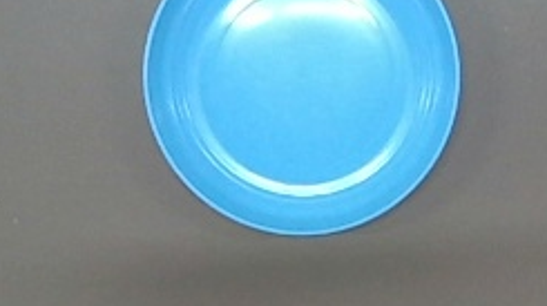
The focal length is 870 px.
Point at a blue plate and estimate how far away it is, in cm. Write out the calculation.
Pixel: (300, 54)
Opposite edges: (144, 75), (458, 75)
Size in pixels = 458 - 144 = 314 px
Actual size ≈ 19.7 cm
Depth = focal length · actual size / size in pixels = 870 · 19.7 / 314 = 54.6 cm
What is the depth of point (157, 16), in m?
0.53
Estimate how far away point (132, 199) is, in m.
0.58
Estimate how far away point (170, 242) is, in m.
0.58
